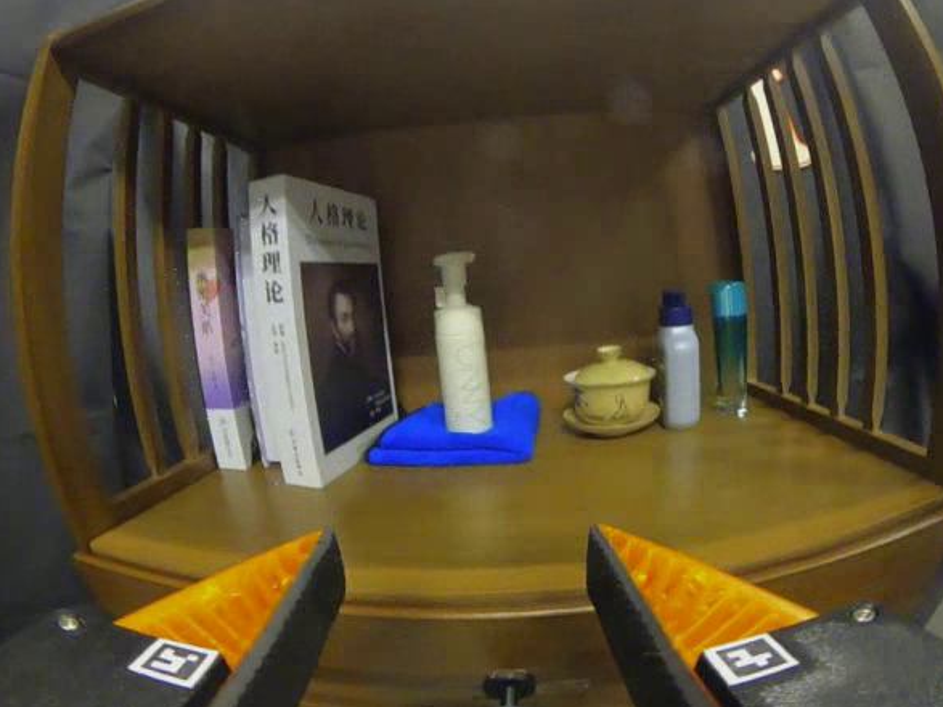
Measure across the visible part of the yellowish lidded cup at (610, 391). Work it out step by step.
Real size ≈ 7.2 cm
Endpoints: (570, 396), (653, 386)
Size in the image = √((653 - 570)² + (396 - 386)²) = 84 px
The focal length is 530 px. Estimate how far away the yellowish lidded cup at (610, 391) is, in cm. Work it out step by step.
Depth = focal length · real size / size in the image = 530 · 7.2 / 84 = 45.4 cm
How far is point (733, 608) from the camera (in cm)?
8.4
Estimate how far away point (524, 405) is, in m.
0.499
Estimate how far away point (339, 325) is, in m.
0.428
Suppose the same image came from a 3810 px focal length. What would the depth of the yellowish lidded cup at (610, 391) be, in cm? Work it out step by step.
Depth = focal length · real size / size in the image = 3810 · 7.2 / 84 = 326.6 cm
